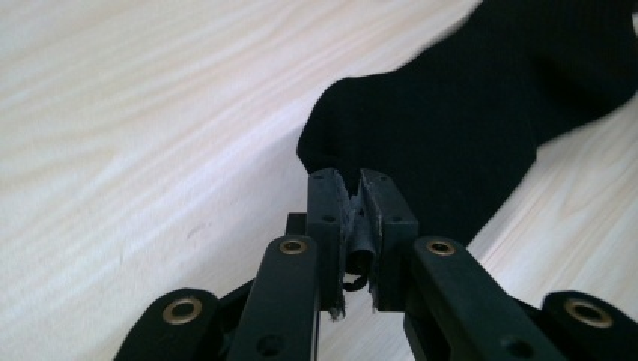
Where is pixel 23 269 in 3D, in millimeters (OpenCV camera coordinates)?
(-120, 37, 132)

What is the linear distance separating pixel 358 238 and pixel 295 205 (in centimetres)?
7.4

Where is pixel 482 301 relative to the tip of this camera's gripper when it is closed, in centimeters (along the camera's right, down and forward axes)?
(1.8, 1.5, -5.6)

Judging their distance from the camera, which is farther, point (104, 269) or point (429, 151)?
point (429, 151)

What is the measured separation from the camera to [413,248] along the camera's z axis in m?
0.073

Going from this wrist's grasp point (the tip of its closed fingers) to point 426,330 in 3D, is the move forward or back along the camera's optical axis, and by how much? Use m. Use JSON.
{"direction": "back", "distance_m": 0.042}

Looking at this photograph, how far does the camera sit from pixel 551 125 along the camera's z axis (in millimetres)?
201

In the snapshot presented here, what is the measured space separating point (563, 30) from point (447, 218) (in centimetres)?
16.5

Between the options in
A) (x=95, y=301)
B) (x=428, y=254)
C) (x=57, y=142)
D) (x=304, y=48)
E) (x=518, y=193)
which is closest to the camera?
(x=428, y=254)

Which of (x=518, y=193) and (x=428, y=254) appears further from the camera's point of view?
(x=518, y=193)

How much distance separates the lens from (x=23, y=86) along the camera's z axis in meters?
0.168

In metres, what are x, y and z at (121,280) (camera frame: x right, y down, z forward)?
(-0.082, 0.042, 0.135)

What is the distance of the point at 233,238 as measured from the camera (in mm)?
149

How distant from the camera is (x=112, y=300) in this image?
132 millimetres

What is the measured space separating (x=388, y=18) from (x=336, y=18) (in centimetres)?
3.8

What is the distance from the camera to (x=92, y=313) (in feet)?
0.424

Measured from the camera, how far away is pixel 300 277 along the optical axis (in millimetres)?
64

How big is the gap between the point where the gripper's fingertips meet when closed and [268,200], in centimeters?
5.8

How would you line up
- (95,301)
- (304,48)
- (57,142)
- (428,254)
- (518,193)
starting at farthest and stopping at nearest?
(304,48) → (518,193) → (57,142) → (95,301) → (428,254)

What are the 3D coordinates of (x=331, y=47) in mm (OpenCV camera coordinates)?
(9, -85, 209)

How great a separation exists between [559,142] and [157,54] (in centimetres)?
24.7

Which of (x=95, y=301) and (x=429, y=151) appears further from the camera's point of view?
(x=429, y=151)

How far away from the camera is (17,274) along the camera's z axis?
0.432 feet

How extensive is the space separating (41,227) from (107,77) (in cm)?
8.5

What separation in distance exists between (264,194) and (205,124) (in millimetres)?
51

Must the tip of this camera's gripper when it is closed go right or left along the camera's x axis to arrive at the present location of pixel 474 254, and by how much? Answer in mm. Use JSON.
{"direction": "right", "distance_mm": 66}

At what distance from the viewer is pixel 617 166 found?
196mm
